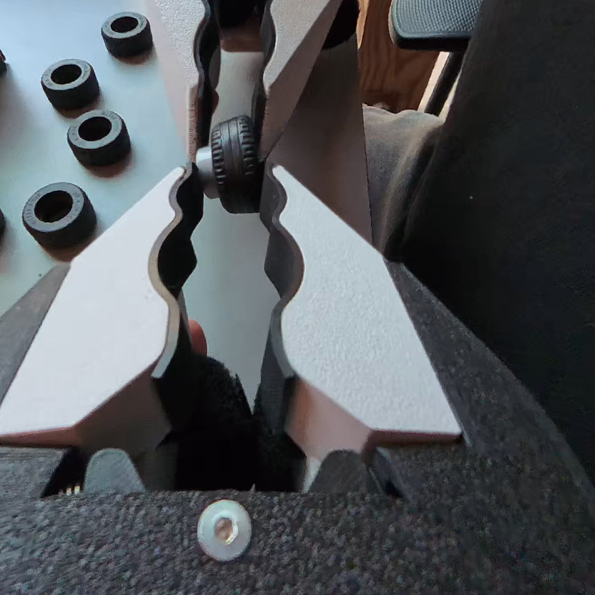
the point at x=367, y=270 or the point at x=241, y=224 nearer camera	point at x=367, y=270
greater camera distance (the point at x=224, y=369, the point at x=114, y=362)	point at x=224, y=369
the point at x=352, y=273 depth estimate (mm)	96
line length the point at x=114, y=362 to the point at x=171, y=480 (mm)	94
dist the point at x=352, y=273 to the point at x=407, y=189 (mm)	323
